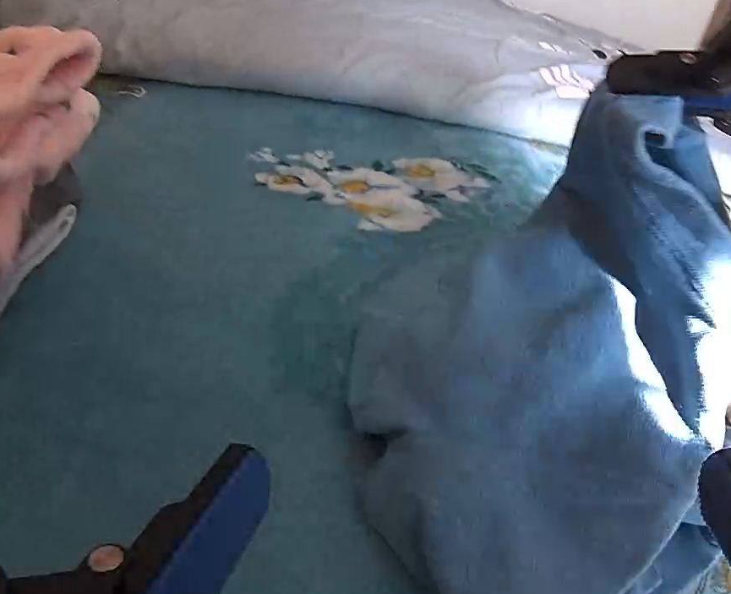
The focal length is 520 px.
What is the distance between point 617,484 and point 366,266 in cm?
24.1

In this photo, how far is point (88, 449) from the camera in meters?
0.239

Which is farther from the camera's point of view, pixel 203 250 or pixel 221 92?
pixel 221 92

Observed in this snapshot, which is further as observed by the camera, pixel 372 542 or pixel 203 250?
pixel 203 250

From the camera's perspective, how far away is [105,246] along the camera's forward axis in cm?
35.9

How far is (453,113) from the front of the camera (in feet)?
1.951

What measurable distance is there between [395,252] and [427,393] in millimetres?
173

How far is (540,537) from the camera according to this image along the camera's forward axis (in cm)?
20.0

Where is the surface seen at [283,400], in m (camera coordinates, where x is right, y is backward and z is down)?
(-0.047, -0.286, 0.058)

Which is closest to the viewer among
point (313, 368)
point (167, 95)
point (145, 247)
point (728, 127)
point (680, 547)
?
point (728, 127)

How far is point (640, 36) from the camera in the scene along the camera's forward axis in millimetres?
1580

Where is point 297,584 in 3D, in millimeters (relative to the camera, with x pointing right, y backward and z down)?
(-36, -209, 128)

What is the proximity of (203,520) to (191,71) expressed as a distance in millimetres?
614

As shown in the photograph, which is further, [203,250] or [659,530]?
[203,250]

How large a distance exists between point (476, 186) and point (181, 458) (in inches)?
15.05

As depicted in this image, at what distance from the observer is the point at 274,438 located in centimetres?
26.6

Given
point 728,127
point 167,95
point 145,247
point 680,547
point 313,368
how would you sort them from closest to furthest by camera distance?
point 728,127
point 680,547
point 313,368
point 145,247
point 167,95

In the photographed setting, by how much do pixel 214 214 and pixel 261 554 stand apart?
27.7cm

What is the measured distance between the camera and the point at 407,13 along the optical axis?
2.696ft

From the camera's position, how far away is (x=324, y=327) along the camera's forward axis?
0.334 meters

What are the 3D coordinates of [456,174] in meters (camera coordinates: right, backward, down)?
(0.092, -0.518, -0.126)

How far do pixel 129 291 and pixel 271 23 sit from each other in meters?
0.484

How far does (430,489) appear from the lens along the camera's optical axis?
0.222m
